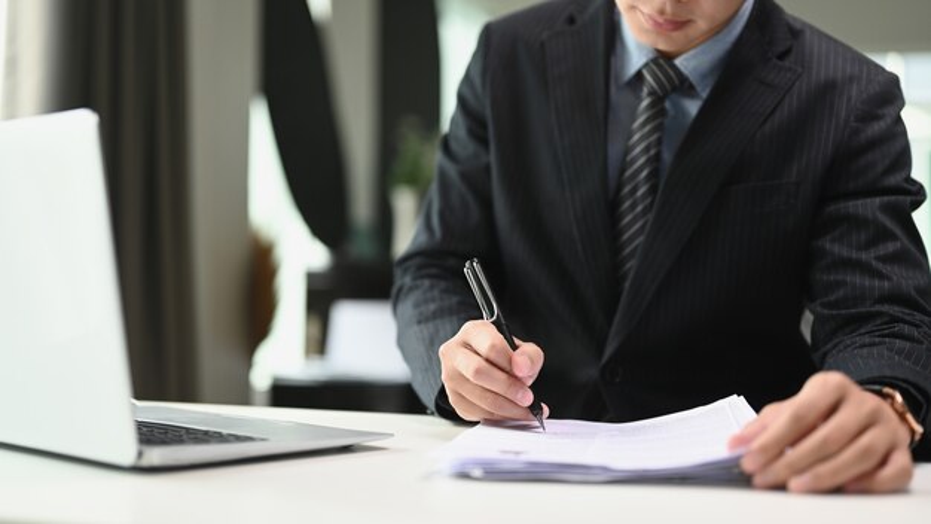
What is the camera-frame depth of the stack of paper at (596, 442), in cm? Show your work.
Edges: (440, 456), (755, 418)
Actual span across the view ≈ 29.0 cm
Apparent span = √((755 - 440)² + (456 - 418)²) = 317 px
Focal length ≈ 1160 px
Distance from the camera = focal length · actual span / apparent span = 1160 · 29.0 / 317 = 106.1 cm
